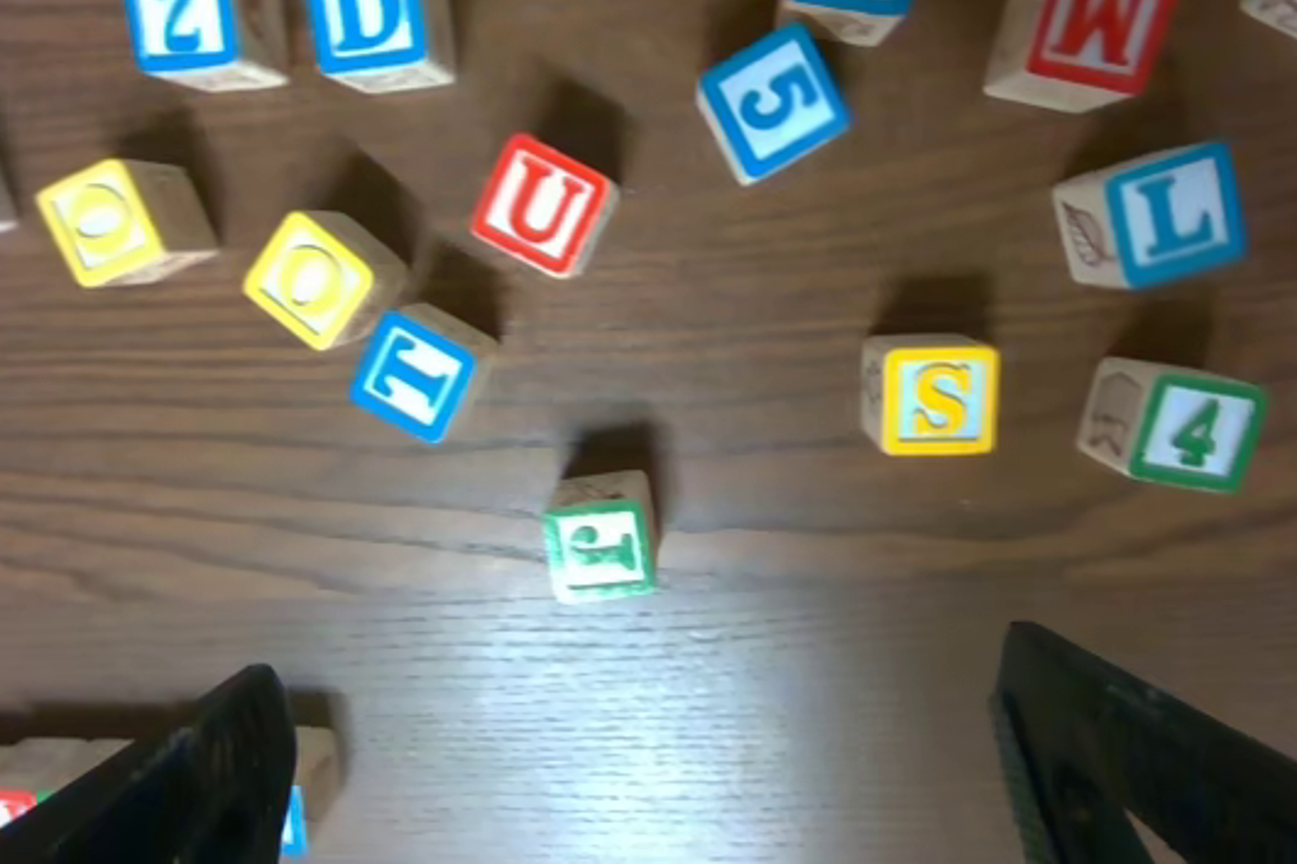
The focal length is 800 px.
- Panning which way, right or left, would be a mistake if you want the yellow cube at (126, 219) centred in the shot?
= right
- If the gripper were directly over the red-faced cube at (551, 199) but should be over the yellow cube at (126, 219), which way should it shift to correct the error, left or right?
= left
